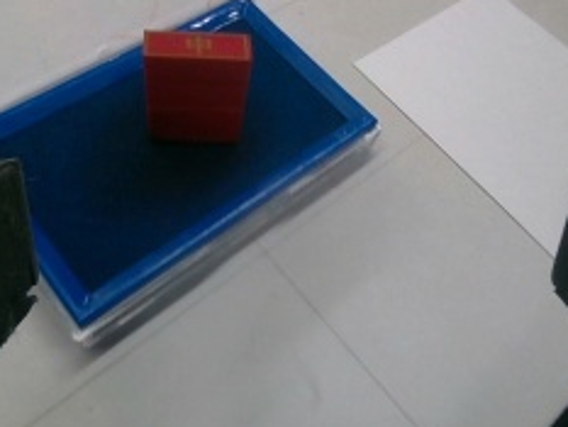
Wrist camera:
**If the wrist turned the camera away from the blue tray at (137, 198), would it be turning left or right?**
right

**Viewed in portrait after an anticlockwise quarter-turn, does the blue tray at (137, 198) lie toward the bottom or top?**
bottom

